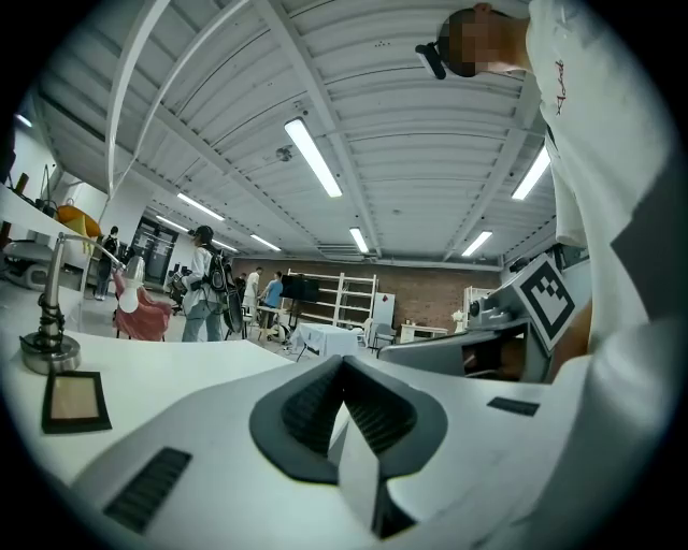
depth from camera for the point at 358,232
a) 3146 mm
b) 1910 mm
a)
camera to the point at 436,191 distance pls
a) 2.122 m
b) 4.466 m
a)
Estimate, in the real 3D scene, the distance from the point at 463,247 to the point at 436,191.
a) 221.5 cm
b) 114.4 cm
a)
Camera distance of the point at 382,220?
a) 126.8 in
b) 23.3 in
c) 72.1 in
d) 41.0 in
a)
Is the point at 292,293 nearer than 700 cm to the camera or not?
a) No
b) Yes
b)
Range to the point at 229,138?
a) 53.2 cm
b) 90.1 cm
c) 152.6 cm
c)
